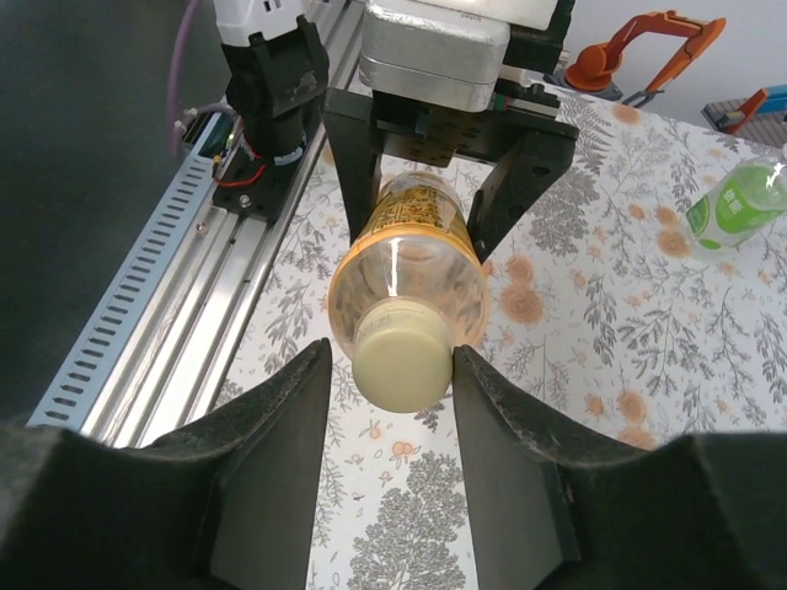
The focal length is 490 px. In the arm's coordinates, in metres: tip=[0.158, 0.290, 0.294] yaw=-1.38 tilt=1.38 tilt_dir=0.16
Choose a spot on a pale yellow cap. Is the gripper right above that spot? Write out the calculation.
Pale yellow cap: pixel (396, 349)
Where the gripper would land: (390, 355)
Offset right in the picture: about -0.001 m
Offset up in the picture: about -0.003 m
Picture right, in the arm's axes = (cos(yaw), sin(yaw)) = (cos(-1.38), sin(-1.38)) = (0.190, -0.982)
Picture up, in the arm's axes = (-sin(yaw), cos(yaw)) = (0.982, 0.190)
Move = offset right * picture right + offset up * picture up = -0.001 * (0.190, -0.982) + (-0.003) * (0.982, 0.190) = (-0.003, 0.000) m
Target = tip + move = (0.158, 0.290) + (-0.003, 0.000) = (0.155, 0.290) m
Distance to move = sqrt((-0.003)^2 + 0.000^2) = 0.003 m
Lined up (within 0.02 m)? 0.003 < 0.02, so yes
